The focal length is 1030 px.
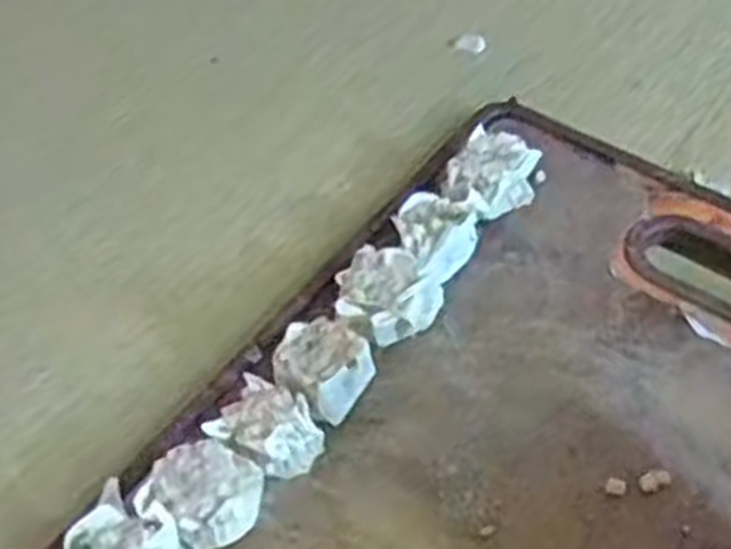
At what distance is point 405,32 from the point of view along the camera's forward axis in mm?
537

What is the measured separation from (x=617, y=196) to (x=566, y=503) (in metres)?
0.144

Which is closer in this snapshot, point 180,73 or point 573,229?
point 573,229

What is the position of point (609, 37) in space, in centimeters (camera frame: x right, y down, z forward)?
(12.5, -12.1, 52.0)

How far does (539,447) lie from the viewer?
361 millimetres

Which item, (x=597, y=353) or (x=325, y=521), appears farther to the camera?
(x=597, y=353)

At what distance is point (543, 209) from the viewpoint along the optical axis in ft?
1.409

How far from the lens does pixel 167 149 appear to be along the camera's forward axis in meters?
0.498

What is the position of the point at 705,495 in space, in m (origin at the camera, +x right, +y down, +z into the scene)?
(0.116, 0.075, 0.345)

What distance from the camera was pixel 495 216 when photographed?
42.5 cm

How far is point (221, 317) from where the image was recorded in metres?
0.422

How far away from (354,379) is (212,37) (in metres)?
0.252

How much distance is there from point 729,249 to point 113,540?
0.852ft

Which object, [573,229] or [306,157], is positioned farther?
[306,157]

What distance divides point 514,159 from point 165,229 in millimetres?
159

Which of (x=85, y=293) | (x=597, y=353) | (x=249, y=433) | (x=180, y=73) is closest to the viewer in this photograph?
(x=249, y=433)

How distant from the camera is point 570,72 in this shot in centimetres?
50.4

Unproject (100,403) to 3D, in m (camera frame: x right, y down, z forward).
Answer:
(-0.103, 0.050, 0.403)

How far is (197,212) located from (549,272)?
0.163 meters

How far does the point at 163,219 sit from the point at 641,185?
212 mm

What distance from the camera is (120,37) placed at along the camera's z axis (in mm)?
549

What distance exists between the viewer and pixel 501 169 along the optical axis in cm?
41.7

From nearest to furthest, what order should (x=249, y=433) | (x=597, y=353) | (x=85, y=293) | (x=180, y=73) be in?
1. (x=249, y=433)
2. (x=597, y=353)
3. (x=85, y=293)
4. (x=180, y=73)
